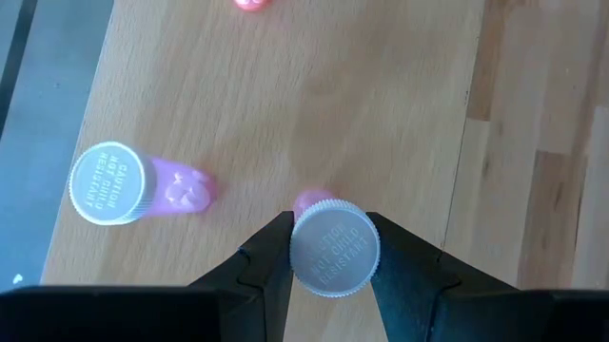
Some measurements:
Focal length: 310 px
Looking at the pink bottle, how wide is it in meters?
0.026
